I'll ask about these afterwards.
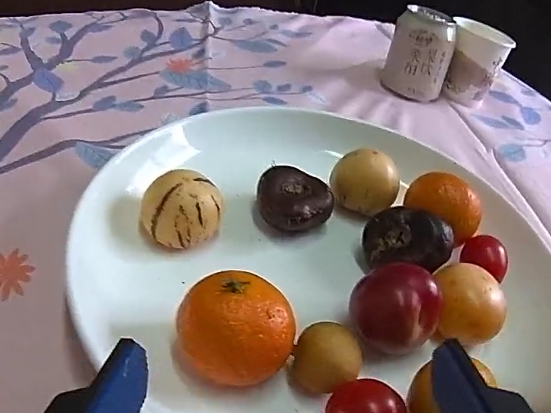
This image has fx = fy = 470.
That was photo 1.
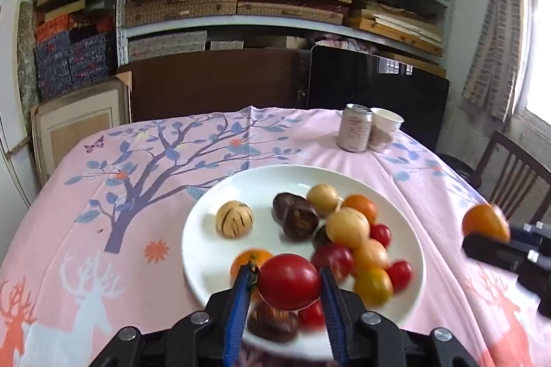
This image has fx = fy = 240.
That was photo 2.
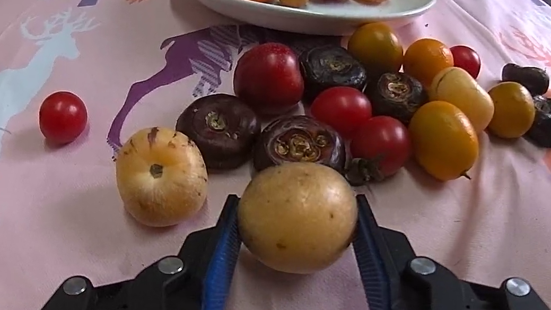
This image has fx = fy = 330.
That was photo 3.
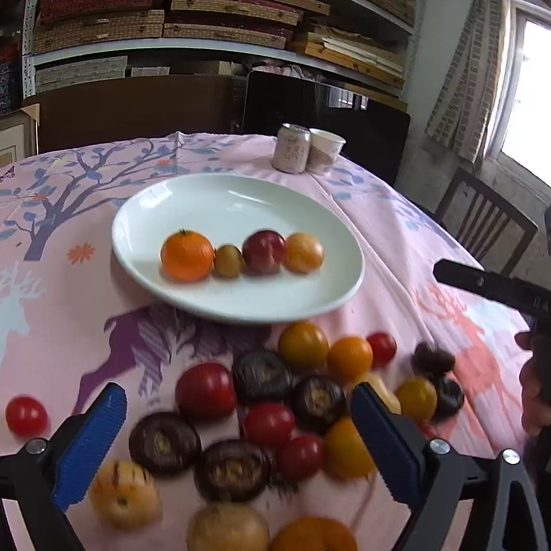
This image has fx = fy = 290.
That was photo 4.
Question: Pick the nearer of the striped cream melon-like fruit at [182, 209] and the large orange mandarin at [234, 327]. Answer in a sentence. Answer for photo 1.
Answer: Of the striped cream melon-like fruit at [182, 209] and the large orange mandarin at [234, 327], the one in front from the camera's view is the large orange mandarin.

